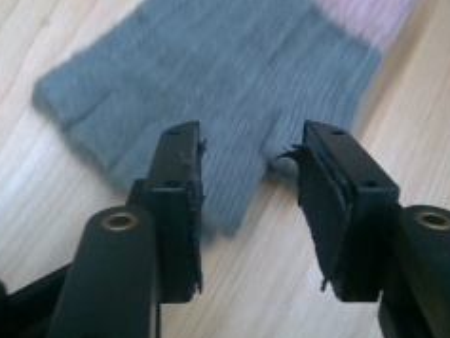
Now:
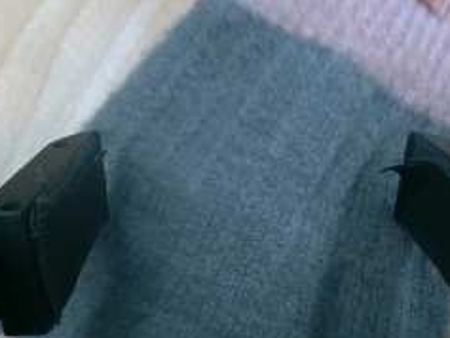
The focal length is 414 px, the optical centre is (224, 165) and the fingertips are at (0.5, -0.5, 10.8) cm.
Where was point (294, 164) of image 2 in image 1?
[257, 43]
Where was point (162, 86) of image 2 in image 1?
out of view
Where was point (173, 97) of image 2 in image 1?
[188, 0]
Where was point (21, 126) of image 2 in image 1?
[82, 18]
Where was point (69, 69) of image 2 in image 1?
out of view
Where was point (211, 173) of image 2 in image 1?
[206, 42]
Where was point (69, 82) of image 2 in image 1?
out of view
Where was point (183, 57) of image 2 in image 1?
out of view
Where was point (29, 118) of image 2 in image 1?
[88, 13]
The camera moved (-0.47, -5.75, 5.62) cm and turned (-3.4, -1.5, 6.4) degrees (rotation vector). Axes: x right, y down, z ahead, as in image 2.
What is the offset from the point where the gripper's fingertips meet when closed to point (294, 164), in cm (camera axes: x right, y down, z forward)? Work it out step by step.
Same point in image 1: (257, 43)
Lens distortion: small
With the camera's turn undone = (257, 43) rotated by (3.4, 1.5, -6.4) degrees = (253, 12)
Shift in y = 12 - 164 = -152 px
Pixels from centre = 12 - 165 = -153 px
Depth = (focal length × move down - pixels from centre × move ahead) / shift = (414 × (-5.75) - (-153) × 5.62) / (-152) = (-2380.5 - (-859.86)) / (-152) = -1520.64 / (-152) = 10.0 cm
Right of the camera = (x - centre x) × depth / focal length = (294 - 224) × 10.0 / 414 = 1.7 cm
Down from the camera = (y - centre y) × depth / focal length = (164 - 165) × 10.0 / 414 = 0.0 cm
Offset = (right, down, depth) - fingertips = (1.7, 0.0, 10.0) - (0.5, -0.5, 10.8) = (1.2, 0.5, -0.8) cm
Between the fingers? yes
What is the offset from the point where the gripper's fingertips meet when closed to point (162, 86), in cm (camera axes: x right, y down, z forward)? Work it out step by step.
Same point in image 1: out of view, so can't triangulate
Depth ≈ 11.4 cm
Right of the camera = (x - centre x) × depth / focal length = (162 - 224) × 11.4 / 414 = -1.7 cm
Down from the camera = (y - centre y) × depth / focal length = (86 - 165) × 11.4 / 414 = -2.2 cm
Offset = (right, down, depth) - fingertips = (-1.7, -2.2, 11.4) - (0.5, -0.5, 10.8) = (-2.2, -1.7, 0.6) cm
Between the fingers? maybe
